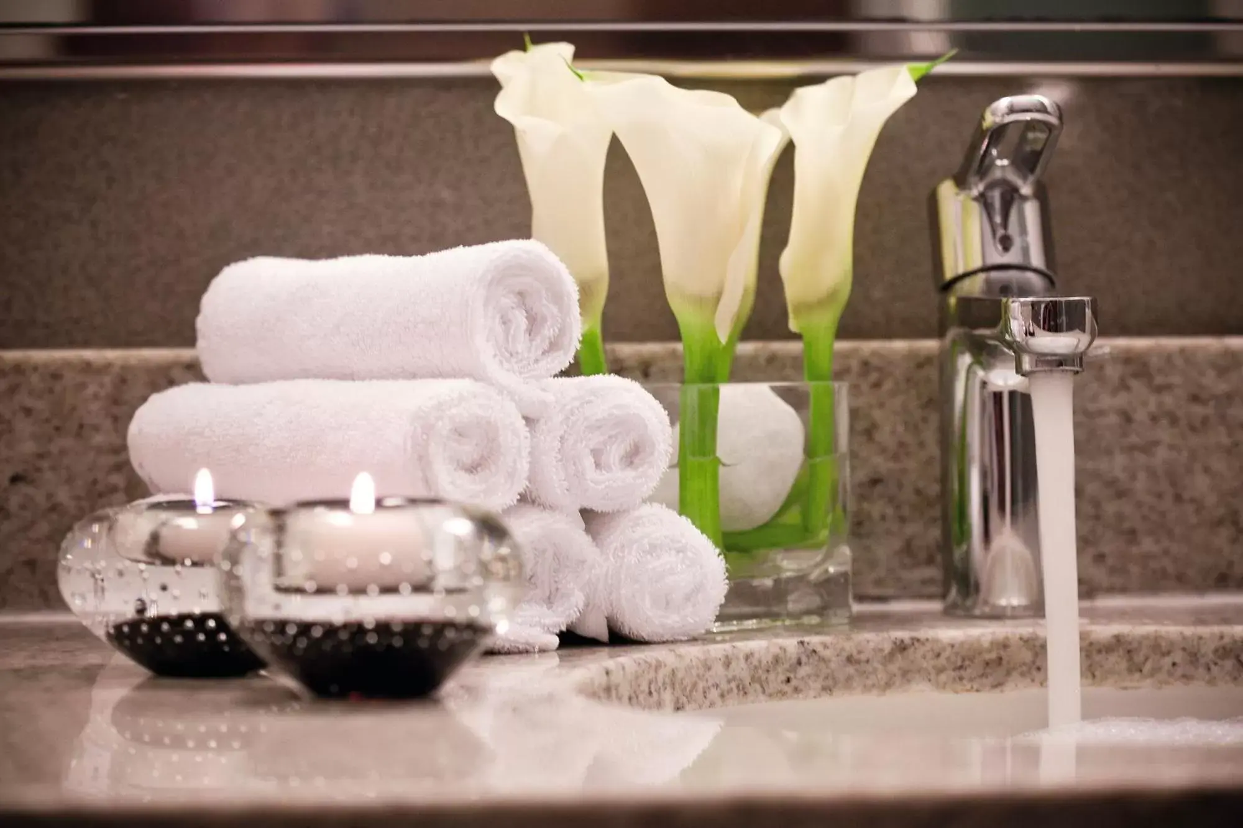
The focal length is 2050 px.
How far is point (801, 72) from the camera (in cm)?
99.6
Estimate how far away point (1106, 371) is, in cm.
97.7
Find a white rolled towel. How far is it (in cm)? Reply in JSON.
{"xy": [333, 439], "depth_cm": 75.1}
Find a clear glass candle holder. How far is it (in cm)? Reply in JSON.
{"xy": [369, 593], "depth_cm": 61.7}
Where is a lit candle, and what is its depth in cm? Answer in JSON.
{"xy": [354, 546], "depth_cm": 62.2}
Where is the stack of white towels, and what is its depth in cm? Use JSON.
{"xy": [441, 424], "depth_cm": 73.0}
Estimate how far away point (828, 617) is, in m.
0.870
